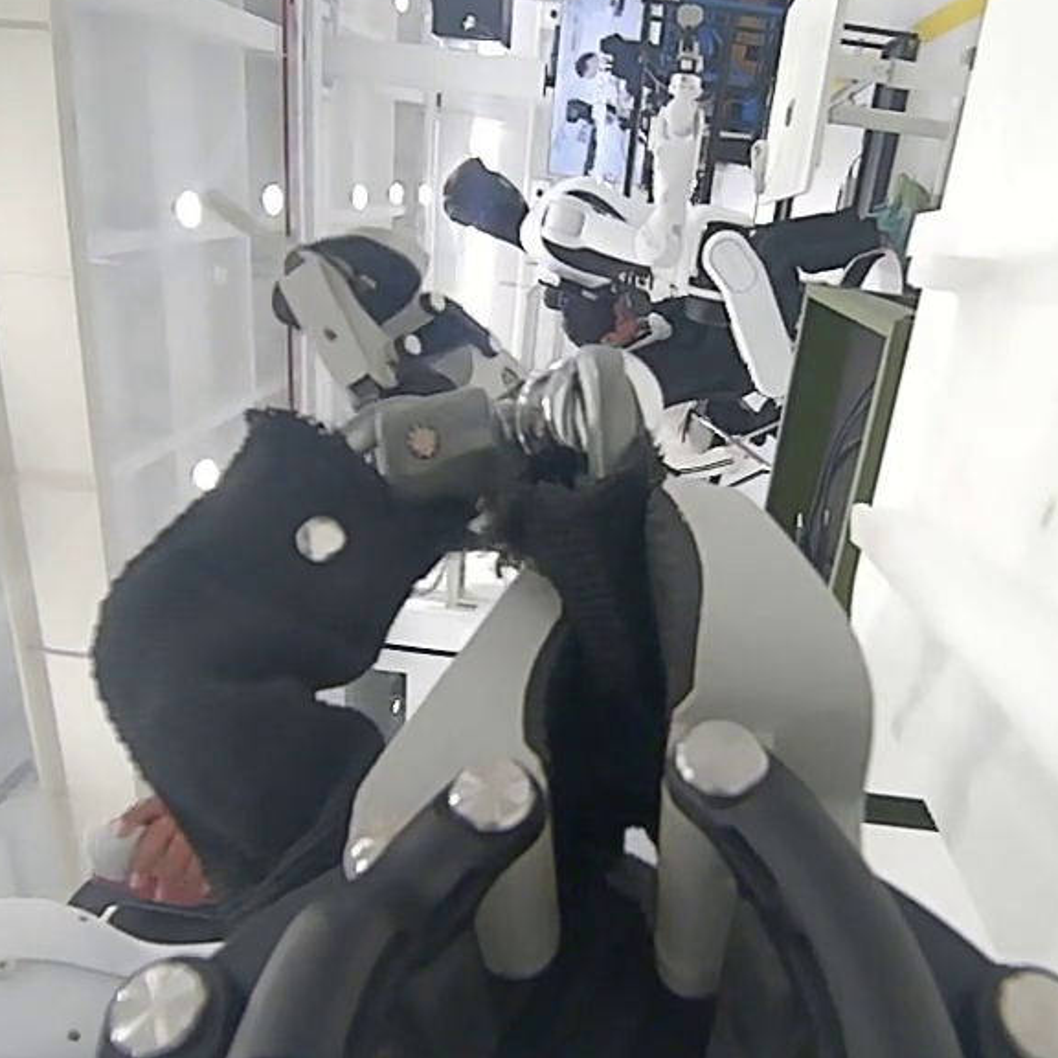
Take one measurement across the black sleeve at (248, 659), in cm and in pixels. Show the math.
Physical span ≈ 5.5 cm
Endpoints: (182, 828), (336, 435)
Span in the image = √((336 − 182)² + (828 − 435)²) = 422 px
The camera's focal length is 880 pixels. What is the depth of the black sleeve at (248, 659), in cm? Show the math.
Depth = focal length × physical span ÷ span in the image = 880 × 5.5 ÷ 422 = 11.5 cm
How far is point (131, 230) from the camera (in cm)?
484.2
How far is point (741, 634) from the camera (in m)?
0.101
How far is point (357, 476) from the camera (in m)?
0.121
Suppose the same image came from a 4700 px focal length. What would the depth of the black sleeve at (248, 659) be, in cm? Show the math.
Depth = focal length × physical span ÷ span in the image = 4700 × 5.5 ÷ 422 = 61.3 cm
